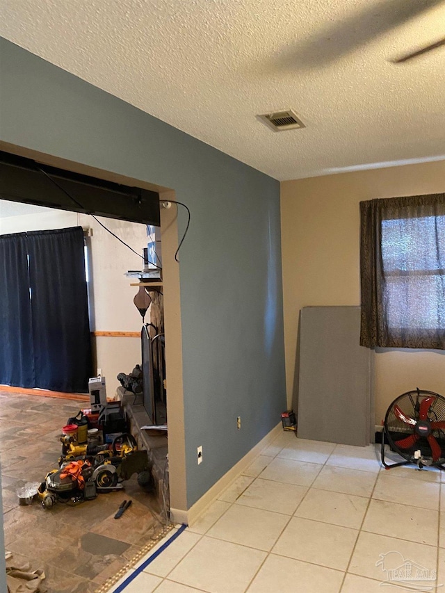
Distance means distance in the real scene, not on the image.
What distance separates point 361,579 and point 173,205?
2.21 meters

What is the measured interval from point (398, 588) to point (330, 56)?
2.41 meters

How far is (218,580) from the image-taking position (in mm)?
2195

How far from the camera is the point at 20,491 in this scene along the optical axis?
3.24 meters

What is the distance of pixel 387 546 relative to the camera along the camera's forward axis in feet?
7.95

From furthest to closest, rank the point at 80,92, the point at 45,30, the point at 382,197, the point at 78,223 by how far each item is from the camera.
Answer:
the point at 78,223, the point at 382,197, the point at 80,92, the point at 45,30

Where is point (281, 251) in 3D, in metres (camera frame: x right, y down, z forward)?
(0.58, -0.44, 4.33)

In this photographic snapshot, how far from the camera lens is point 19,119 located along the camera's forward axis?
162 centimetres

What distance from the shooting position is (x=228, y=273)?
3.22m

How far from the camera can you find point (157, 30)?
156cm

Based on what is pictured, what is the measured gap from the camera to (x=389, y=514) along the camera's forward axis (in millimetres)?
2740

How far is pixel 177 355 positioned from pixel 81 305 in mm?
3465

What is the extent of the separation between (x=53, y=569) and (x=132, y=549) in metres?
0.42

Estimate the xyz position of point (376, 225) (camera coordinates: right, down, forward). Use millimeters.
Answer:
(1350, -622, 3867)

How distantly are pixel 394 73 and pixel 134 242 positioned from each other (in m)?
3.92

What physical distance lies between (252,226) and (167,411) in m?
1.70

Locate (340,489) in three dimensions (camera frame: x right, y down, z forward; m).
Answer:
(0.83, 1.35, 3.09)

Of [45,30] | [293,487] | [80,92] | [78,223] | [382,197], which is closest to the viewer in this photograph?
[45,30]

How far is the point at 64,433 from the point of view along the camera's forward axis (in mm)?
4086

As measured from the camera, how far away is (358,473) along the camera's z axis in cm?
333

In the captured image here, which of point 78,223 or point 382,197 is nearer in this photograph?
point 382,197

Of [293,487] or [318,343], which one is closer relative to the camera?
[293,487]

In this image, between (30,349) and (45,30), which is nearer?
(45,30)
